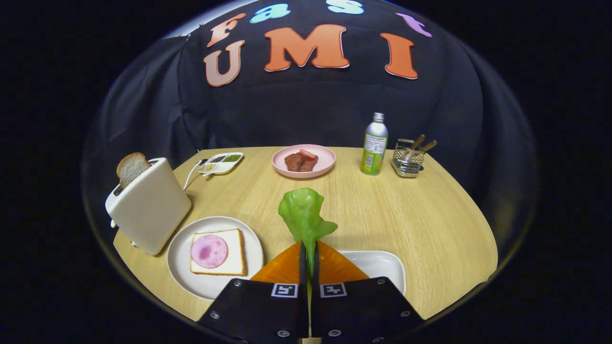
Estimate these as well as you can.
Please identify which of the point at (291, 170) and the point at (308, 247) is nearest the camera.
point at (308, 247)

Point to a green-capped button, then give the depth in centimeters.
No green-capped button visible

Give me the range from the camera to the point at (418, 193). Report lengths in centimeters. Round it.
36

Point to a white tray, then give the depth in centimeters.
(382, 267), 18cm

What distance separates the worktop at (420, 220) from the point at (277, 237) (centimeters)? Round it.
31

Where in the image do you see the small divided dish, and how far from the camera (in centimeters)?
(221, 163), 51cm

